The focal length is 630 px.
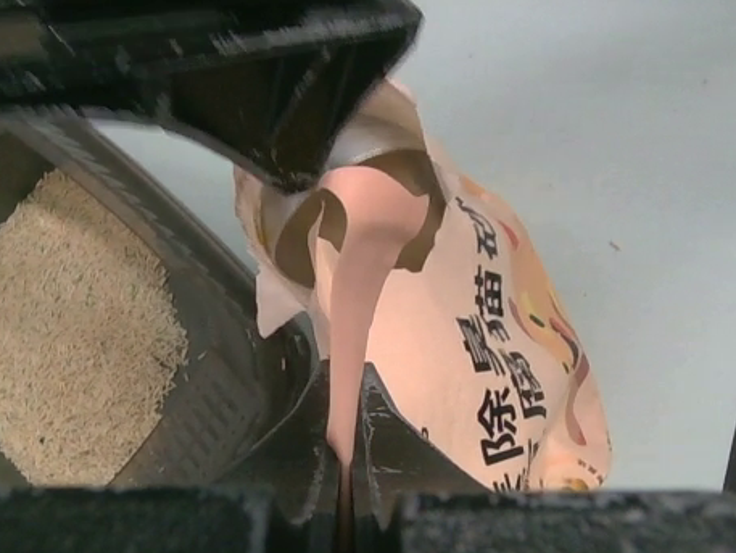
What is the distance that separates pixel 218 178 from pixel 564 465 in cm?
34.0

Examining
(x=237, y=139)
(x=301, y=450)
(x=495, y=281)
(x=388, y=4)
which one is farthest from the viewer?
(x=495, y=281)

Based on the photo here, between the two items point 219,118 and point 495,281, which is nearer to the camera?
point 219,118

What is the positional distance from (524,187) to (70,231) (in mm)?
366

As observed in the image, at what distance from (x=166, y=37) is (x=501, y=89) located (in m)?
0.365

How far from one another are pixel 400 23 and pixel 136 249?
402 mm

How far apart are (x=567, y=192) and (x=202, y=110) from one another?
0.317 metres

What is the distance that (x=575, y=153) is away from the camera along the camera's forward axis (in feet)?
1.387

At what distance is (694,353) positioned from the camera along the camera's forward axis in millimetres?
375

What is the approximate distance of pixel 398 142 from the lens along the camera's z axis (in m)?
0.217

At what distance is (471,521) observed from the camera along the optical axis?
0.033 m

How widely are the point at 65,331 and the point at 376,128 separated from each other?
1.263ft

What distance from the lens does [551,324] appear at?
0.986ft

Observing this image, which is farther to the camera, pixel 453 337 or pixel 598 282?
pixel 598 282

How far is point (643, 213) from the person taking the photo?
40.2 centimetres

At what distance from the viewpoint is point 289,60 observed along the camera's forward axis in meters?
0.153

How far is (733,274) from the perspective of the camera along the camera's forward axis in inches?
14.92

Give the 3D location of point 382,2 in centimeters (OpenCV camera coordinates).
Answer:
(0.3, -6.3, 14.6)

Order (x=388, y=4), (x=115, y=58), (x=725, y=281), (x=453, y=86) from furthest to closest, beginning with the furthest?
1. (x=453, y=86)
2. (x=725, y=281)
3. (x=388, y=4)
4. (x=115, y=58)

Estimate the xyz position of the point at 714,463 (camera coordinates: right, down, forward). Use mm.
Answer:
(198, 107, 358)

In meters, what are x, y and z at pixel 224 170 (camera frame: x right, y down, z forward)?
(-0.113, -0.084, 0.497)

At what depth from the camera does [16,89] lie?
0.109 m

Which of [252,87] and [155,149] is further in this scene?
[155,149]
